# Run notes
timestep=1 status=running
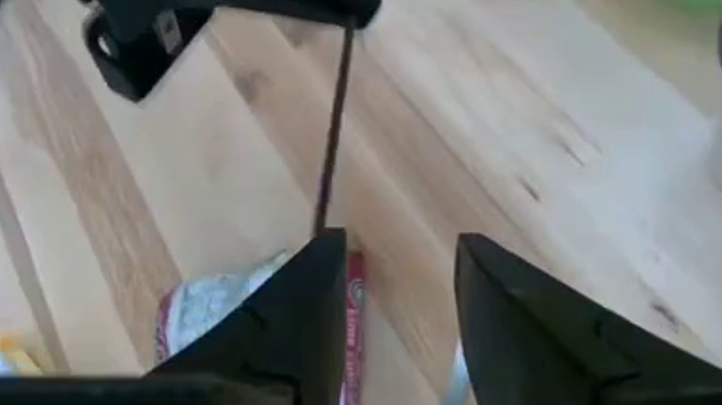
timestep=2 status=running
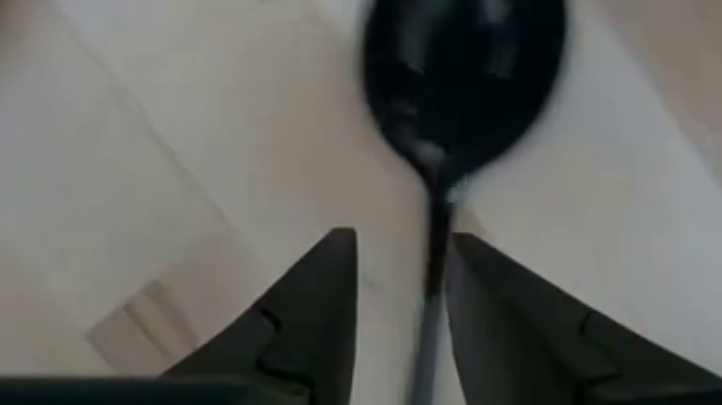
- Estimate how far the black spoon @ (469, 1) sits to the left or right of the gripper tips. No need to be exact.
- right: 1cm
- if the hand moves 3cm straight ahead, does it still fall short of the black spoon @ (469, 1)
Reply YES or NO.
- NO
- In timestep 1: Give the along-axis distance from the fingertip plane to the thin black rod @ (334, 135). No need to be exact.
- 23cm
